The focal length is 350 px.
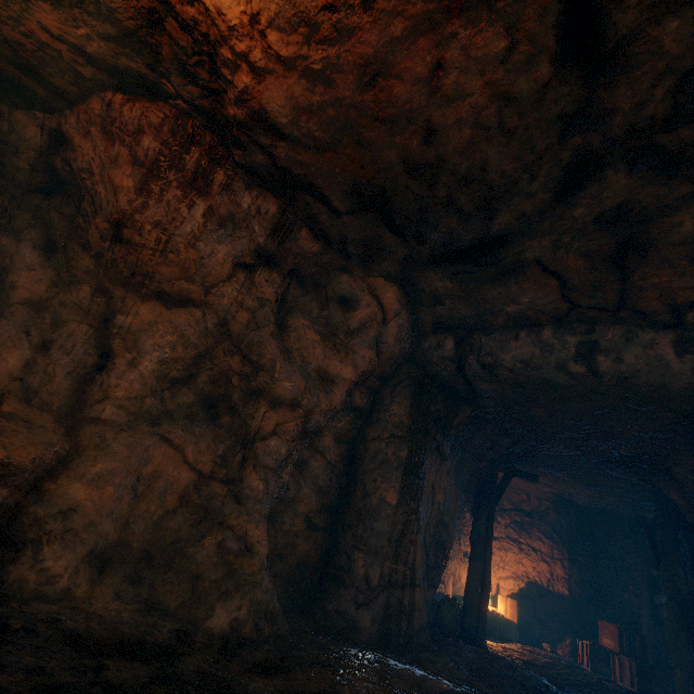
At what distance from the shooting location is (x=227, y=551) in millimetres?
4031

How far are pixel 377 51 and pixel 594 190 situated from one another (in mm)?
2786

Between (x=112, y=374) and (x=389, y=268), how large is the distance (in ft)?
13.2

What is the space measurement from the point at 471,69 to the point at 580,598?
14.6 m

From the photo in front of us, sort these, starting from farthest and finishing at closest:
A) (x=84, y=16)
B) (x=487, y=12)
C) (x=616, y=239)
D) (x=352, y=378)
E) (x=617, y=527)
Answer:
(x=617, y=527), (x=352, y=378), (x=616, y=239), (x=84, y=16), (x=487, y=12)

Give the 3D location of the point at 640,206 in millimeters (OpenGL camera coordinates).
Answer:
(3320, 1590, -3928)

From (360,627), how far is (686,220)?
6.70 metres

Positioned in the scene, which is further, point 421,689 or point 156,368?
point 156,368

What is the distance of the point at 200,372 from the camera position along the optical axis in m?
5.30

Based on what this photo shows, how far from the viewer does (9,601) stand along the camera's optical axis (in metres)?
2.66

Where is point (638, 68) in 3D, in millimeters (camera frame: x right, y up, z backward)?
(2348, 2243, -2799)

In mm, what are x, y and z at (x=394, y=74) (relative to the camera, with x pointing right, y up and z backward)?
(398, 2299, -2926)

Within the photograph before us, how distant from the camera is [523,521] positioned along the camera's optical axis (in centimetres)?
1274

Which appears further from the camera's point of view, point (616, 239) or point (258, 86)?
point (616, 239)

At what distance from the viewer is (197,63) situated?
3467mm

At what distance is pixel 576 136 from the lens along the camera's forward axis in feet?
10.8

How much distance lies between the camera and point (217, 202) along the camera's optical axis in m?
4.36

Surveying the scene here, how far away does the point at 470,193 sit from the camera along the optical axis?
153 inches

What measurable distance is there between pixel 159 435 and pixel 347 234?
11.9 ft

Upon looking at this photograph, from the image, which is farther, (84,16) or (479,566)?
(479,566)

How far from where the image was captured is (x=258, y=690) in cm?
255

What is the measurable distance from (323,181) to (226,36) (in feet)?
5.04

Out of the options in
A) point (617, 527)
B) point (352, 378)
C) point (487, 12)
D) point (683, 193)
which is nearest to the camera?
point (487, 12)
